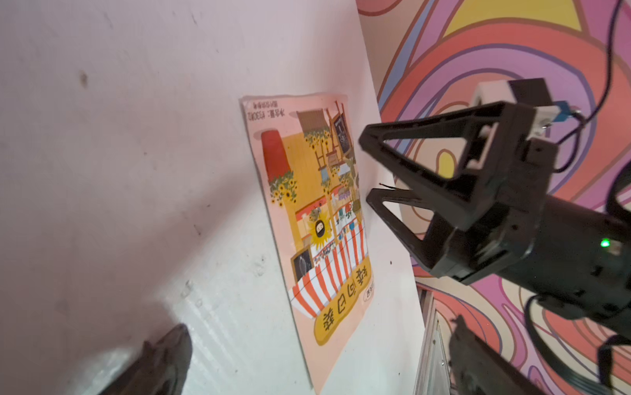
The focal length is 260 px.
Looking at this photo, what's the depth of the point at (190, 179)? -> Close to 0.105 m.
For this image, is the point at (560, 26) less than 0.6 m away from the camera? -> Yes
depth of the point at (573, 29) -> Around 0.240 m.
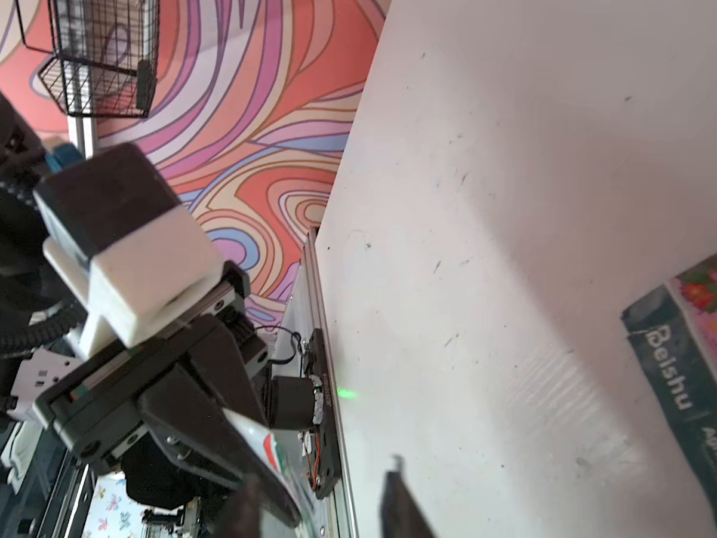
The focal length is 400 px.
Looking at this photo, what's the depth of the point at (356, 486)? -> Close to 0.404 m.
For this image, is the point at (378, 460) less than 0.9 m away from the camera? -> Yes
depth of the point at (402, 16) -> Around 0.453 m.
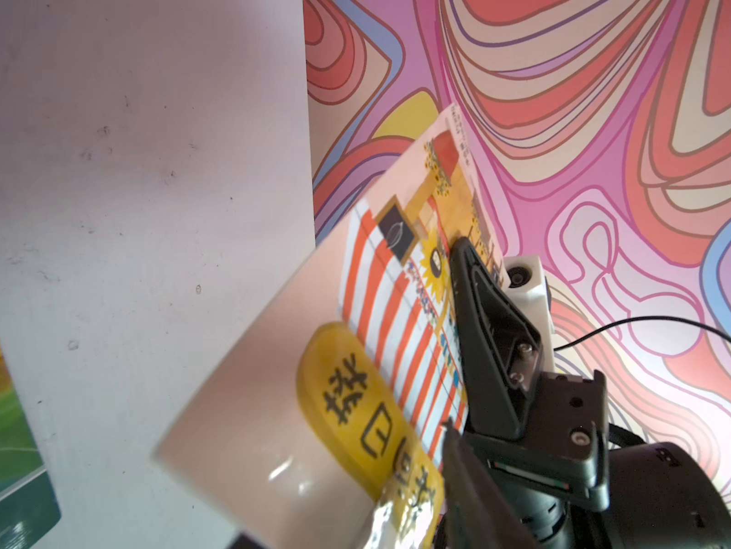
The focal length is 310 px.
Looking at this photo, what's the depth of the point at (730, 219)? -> Close to 0.363 m.
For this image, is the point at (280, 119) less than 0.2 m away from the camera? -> No
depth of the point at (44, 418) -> Around 0.140 m.
